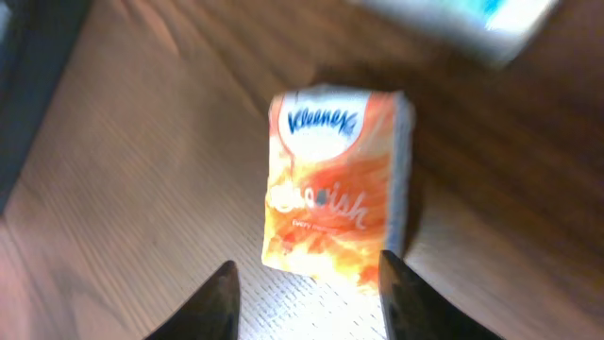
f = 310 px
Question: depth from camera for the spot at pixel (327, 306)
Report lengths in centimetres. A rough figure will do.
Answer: 15 cm.

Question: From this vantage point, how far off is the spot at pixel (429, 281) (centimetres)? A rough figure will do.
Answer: 13 cm.

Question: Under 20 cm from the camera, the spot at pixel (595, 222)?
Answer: Yes.

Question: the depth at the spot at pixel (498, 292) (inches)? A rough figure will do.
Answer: 5 in.

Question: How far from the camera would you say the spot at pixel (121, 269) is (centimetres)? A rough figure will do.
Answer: 22 cm.

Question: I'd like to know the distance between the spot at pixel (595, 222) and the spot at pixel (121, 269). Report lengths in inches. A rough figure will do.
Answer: 10 in.

